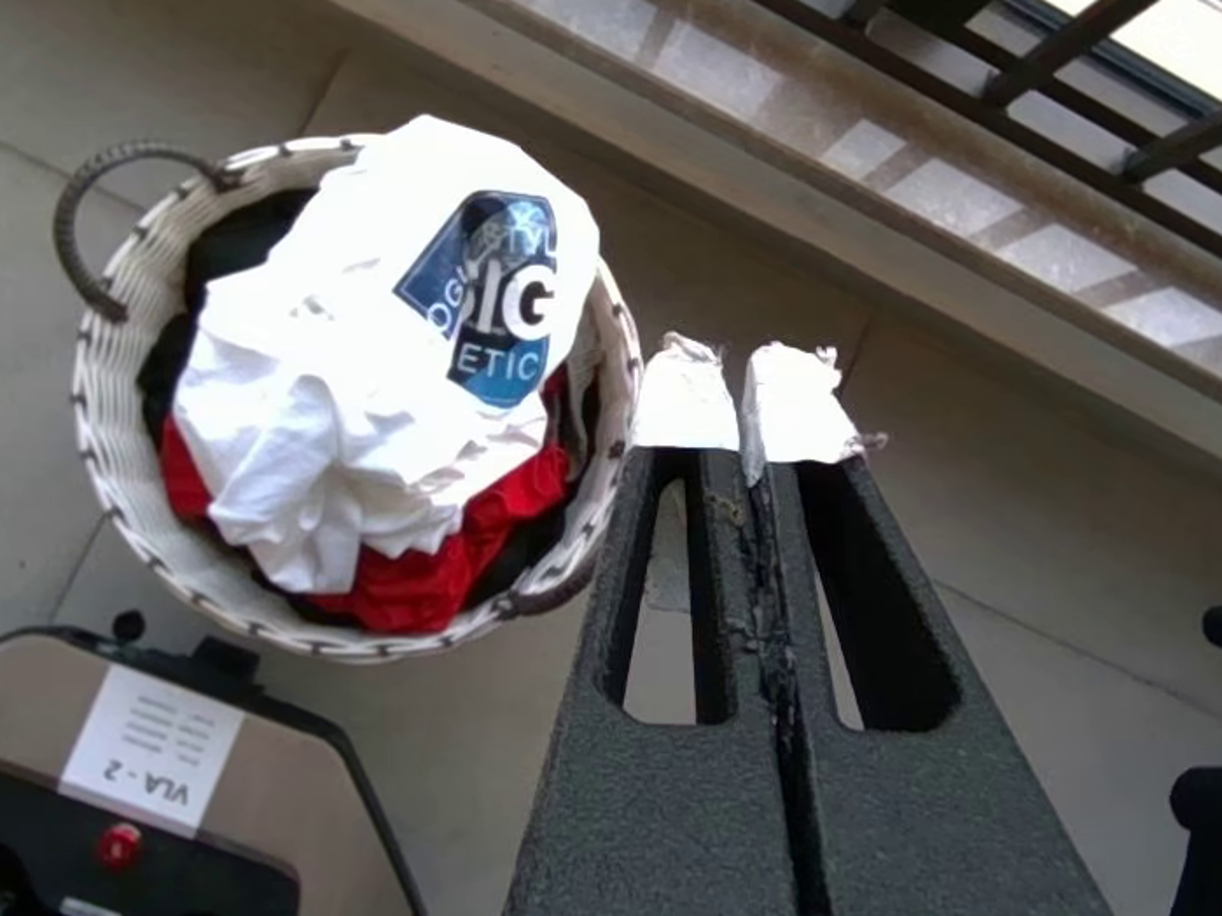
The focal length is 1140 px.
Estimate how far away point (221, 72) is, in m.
1.13
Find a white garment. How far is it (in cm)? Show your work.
Pixel: (380, 345)
Opposite edges: (215, 521), (563, 184)
Apparent size = √((563 − 215)² + (521 − 184)²) = 484 px
True size ≈ 30.9 cm
Distance from the camera = focal length × true size / apparent size = 1140 × 30.9 / 484 = 72.8 cm
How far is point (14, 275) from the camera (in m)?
1.11
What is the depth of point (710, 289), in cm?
123.7
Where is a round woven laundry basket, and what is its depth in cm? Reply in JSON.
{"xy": [131, 298], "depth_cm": 80.6}
